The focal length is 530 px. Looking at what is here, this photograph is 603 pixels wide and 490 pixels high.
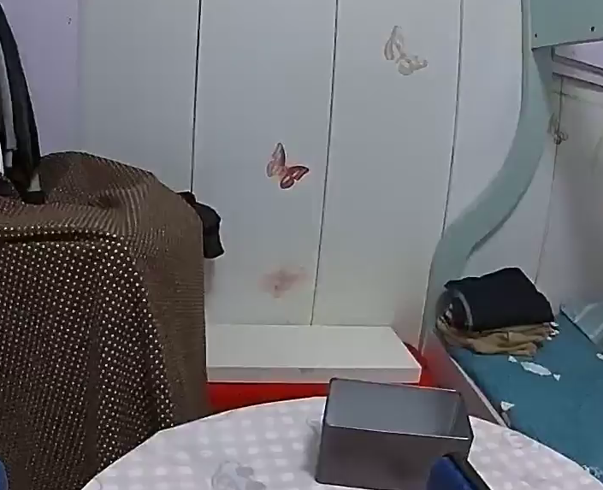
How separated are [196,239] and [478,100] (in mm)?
1009

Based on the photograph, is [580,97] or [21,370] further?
[580,97]

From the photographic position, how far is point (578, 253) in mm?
1718

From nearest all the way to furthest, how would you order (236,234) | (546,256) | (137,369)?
(137,369)
(236,234)
(546,256)

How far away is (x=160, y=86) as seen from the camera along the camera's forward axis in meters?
1.443

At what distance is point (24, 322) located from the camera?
0.791m

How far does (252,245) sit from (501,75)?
97.7cm

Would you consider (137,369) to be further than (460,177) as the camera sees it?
No

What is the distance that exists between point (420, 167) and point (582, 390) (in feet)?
2.663

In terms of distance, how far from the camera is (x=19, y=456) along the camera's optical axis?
0.850 meters

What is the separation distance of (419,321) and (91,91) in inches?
49.65

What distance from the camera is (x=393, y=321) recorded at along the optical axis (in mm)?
1707

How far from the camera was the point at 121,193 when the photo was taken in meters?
1.026

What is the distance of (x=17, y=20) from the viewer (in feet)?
4.093

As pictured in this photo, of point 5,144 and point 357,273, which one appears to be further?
point 357,273

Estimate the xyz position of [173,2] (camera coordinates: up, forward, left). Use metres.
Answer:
(0.719, 1.389, 0.345)

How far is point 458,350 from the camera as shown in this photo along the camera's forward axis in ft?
4.826

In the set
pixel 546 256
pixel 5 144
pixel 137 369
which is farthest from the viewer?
pixel 546 256

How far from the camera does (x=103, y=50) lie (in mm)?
1389

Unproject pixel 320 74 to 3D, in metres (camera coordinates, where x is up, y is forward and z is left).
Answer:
(0.502, 1.497, -0.066)

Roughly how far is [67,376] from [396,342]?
3.401 ft

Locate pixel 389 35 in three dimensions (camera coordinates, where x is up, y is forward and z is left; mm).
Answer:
(634, 1492, -281)

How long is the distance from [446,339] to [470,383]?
0.715 feet
